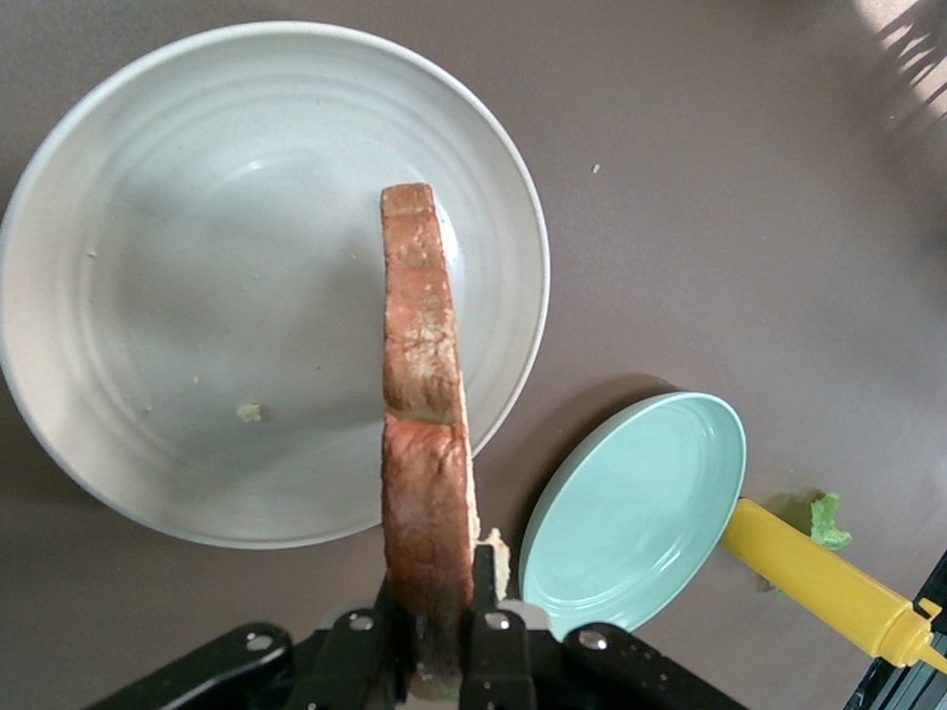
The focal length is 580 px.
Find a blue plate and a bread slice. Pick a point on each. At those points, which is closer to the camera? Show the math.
Blue plate: pixel (632, 511), depth ~ 41.7 cm
Bread slice: pixel (429, 506), depth ~ 11.4 cm
Depths: 11.4 < 41.7
Answer: bread slice
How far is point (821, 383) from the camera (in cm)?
50.6
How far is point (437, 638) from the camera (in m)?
0.122
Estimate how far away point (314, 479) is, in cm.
25.7
